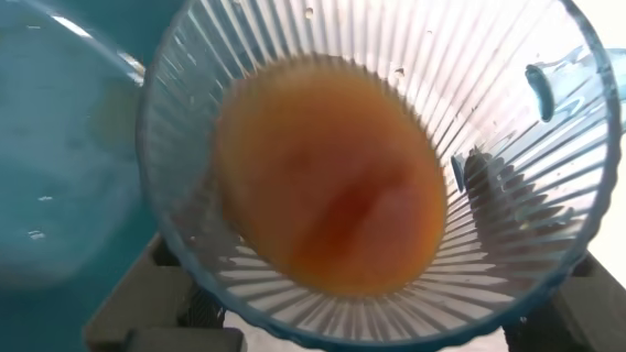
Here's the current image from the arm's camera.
(1) Depth check: which is nearer the camera, point column 151, row 336 or point column 6, row 87?
Solution: The nearer one is point column 151, row 336.
(2) Report the depth value at the basin near column 53, row 139.
Solution: Roughly 217 millimetres from the viewpoint.
(3) Report the depth value at point column 62, row 216.
Solution: 214 millimetres or so.
(4) What's the z-distance of point column 100, row 59 from the camera?
Solution: 232 millimetres from the camera.
(5) How far back from the lens is point column 71, row 210?
Solution: I'd estimate 217 millimetres.
(6) How far off is point column 86, row 175 from whoever took this picture?
Solution: It's roughly 223 millimetres from the lens.
(7) I'd like the distance from the camera to point column 81, row 90.
Solution: Roughly 225 millimetres.
(8) How far apart, point to point, are point column 6, row 87 and point column 81, row 90?
Solution: My estimate is 35 millimetres.
